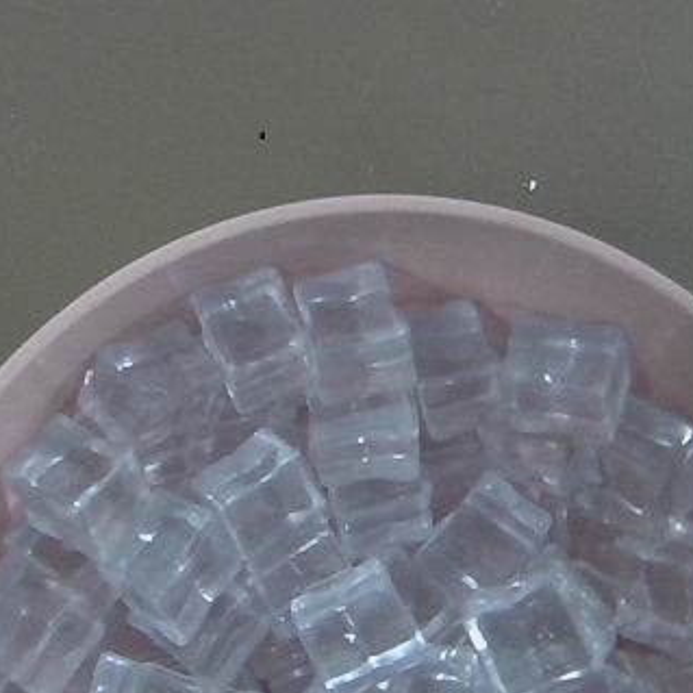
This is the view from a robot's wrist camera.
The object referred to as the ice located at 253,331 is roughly 3.1cm long.
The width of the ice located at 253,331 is 2.2cm.
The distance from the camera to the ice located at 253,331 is 22.8cm.
